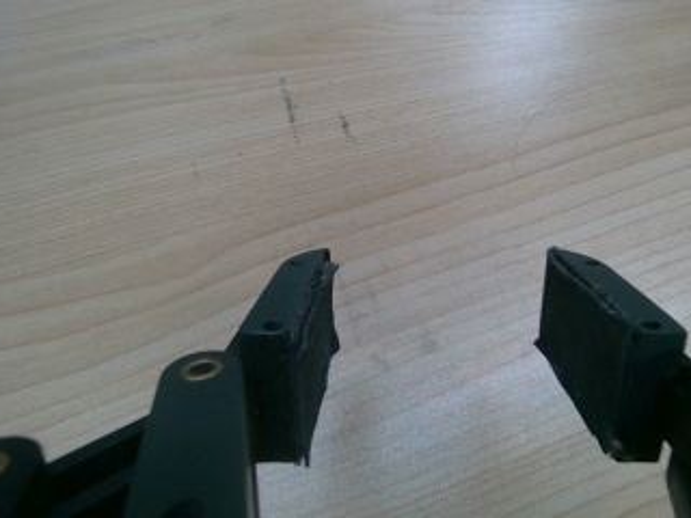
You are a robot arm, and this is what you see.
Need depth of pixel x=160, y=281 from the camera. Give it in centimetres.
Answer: 17.0
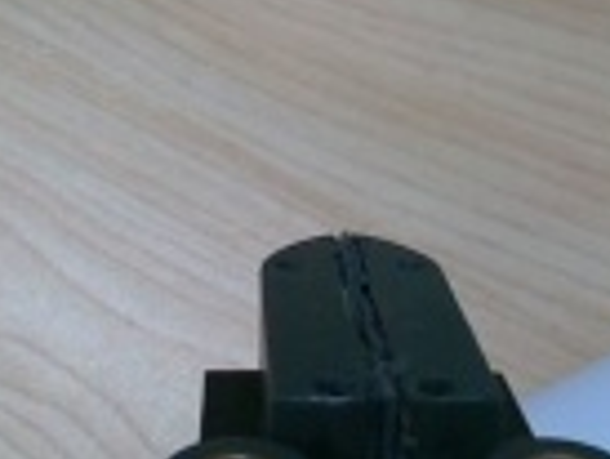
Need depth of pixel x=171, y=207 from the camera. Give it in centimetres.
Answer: 17.1
